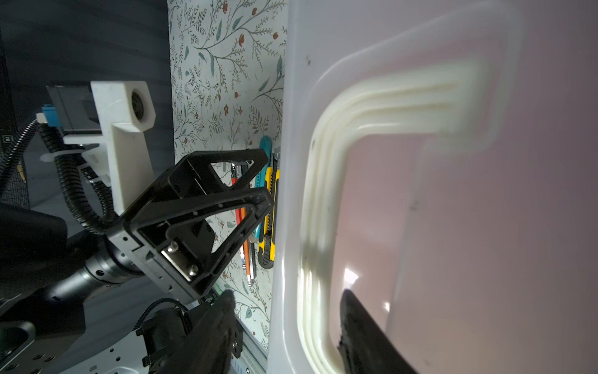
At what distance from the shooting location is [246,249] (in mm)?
350

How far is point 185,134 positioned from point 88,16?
304 millimetres

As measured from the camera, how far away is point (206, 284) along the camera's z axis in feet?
0.474

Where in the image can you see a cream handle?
[320,181]

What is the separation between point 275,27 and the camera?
269 mm

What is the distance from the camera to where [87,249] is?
16.7 centimetres

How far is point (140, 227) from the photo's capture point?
12.3 centimetres

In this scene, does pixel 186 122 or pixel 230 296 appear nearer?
pixel 230 296

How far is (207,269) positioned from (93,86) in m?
0.130

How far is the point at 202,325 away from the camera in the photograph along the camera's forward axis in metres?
0.072

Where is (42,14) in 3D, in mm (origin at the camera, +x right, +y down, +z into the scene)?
(-492, -316, 418)

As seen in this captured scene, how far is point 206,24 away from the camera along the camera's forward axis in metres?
0.392

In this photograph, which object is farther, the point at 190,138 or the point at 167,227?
the point at 190,138

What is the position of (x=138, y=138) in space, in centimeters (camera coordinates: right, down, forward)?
(-11.6, -3.2, 16.1)

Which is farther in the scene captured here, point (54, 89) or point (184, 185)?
point (184, 185)

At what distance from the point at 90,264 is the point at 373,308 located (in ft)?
0.718

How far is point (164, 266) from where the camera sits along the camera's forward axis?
132 millimetres

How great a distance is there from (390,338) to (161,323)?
415mm
